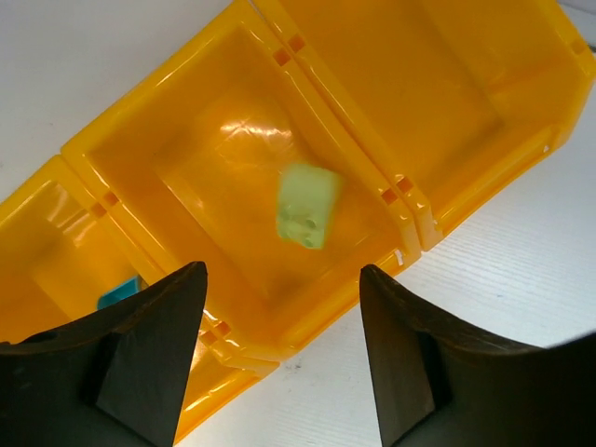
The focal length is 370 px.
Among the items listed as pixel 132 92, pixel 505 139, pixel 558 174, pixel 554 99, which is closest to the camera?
pixel 132 92

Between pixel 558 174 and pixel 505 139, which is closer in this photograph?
pixel 505 139

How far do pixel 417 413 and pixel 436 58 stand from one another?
245 millimetres

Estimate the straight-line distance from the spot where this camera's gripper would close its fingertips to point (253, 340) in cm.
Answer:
7.6

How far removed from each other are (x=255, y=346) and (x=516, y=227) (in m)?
0.211

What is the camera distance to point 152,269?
0.624ft

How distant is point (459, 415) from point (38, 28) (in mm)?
324

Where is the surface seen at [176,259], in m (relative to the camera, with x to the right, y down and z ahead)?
(-0.062, 0.016, 0.192)

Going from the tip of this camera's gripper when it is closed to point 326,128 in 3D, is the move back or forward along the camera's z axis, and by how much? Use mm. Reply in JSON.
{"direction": "forward", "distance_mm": 34}

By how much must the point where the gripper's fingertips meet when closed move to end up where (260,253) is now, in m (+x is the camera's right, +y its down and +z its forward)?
(-0.019, 0.001, 0.116)

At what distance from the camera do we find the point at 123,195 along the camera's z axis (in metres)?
0.190

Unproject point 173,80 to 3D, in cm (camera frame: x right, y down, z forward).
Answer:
(-6.0, -7.4, 17.9)

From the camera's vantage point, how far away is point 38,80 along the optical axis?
9.84 inches

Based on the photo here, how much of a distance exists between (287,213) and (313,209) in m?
0.017

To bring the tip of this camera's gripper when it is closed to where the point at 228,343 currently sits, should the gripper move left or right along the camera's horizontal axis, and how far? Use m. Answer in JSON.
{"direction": "left", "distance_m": 0.030}

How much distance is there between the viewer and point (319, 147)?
21.9 centimetres

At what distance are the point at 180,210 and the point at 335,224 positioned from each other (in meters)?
0.109

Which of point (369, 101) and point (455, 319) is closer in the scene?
point (455, 319)

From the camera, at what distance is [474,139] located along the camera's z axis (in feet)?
0.848

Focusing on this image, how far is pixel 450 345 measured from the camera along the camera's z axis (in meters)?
0.068

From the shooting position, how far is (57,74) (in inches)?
9.82

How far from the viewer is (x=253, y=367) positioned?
0.714 feet

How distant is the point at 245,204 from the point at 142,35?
135 mm

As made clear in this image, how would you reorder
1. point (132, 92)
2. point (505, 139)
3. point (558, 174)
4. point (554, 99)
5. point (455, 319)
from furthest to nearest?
point (558, 174), point (505, 139), point (554, 99), point (132, 92), point (455, 319)

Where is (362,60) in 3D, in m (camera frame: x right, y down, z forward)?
(0.047, -0.116, 0.250)

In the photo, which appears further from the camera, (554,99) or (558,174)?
(558,174)

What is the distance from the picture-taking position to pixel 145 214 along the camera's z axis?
197mm
